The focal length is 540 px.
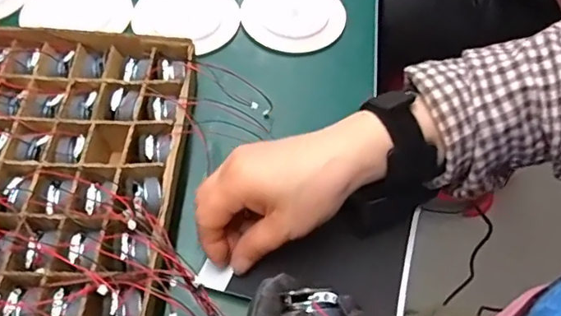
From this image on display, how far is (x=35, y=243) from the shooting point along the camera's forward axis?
0.34 metres

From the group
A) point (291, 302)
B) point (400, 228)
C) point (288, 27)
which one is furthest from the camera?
point (288, 27)

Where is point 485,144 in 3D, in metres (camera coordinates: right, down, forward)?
(0.129, -0.009, 0.338)

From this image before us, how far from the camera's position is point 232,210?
349 mm

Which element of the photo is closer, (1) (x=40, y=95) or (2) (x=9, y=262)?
(2) (x=9, y=262)

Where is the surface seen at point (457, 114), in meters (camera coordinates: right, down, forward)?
(0.111, -0.027, 0.334)

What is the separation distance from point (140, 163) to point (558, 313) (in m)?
0.28

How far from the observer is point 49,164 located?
0.38 meters

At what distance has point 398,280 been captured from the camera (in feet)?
1.24

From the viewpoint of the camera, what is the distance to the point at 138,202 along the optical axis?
14.57 inches

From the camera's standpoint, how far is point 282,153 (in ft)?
1.16

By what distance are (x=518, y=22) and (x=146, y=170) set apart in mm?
601

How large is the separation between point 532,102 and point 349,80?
8.11 inches

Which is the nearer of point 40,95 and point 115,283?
point 115,283

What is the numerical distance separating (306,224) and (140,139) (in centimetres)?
14.4

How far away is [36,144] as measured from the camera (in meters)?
0.39

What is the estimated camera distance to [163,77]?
0.43 meters

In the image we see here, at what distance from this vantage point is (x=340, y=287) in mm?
371

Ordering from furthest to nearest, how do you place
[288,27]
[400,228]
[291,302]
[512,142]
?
[288,27], [400,228], [512,142], [291,302]

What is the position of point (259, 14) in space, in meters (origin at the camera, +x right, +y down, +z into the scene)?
(-0.021, -0.140, 0.524)

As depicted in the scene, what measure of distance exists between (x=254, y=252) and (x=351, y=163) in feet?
0.29

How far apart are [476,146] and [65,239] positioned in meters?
0.27

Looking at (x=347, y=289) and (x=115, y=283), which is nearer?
(x=115, y=283)
